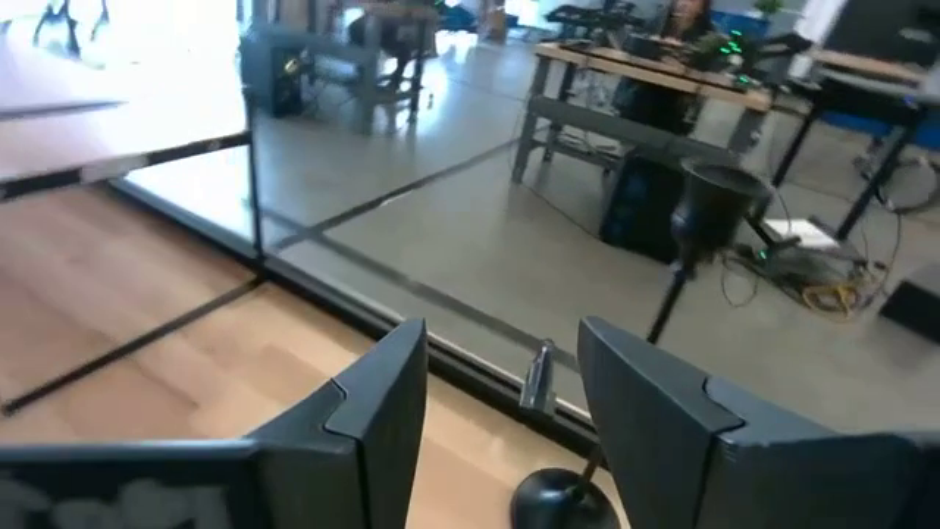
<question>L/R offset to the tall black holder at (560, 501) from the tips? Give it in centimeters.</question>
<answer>right 4.5</answer>
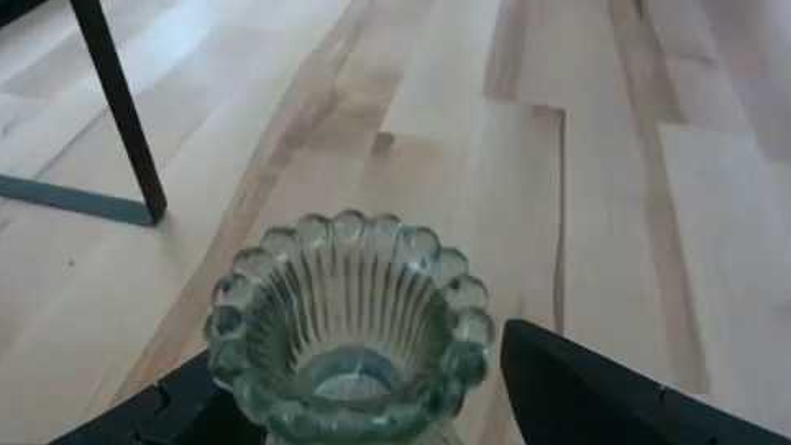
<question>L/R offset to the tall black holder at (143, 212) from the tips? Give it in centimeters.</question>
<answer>left 9.4</answer>
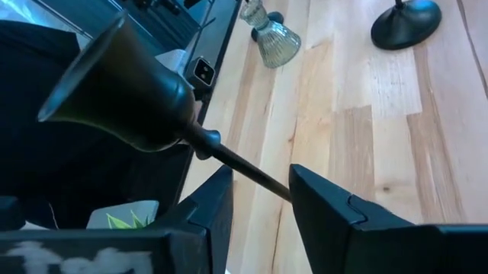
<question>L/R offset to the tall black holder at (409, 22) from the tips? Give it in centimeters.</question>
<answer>right 16.9</answer>
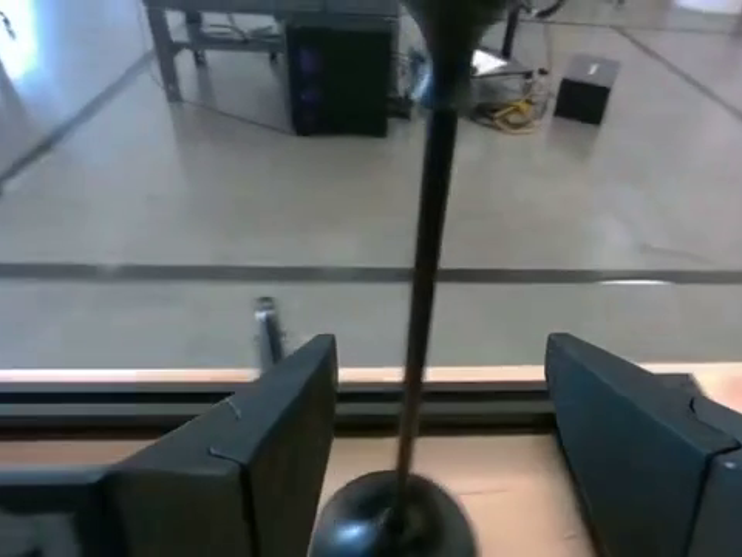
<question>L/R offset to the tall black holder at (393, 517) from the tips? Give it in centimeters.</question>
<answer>left 1.5</answer>
